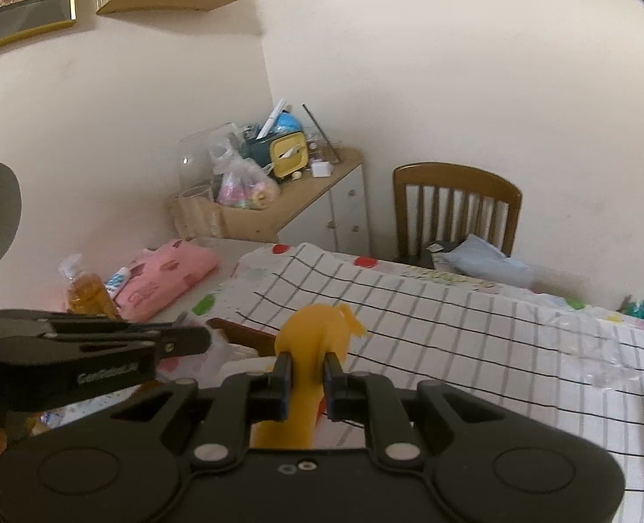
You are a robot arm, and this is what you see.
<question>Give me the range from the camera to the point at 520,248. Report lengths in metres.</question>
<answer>Around 1.048 metres.</answer>
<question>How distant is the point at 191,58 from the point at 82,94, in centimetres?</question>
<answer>Roughly 38.4 centimetres in a straight line.</answer>
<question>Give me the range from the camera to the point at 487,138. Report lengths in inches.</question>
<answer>Close to 36.3 inches.</answer>
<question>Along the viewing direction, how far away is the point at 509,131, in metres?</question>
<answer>Roughly 0.873 metres.</answer>
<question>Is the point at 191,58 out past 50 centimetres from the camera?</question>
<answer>Yes</answer>
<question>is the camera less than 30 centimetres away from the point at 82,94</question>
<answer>No</answer>
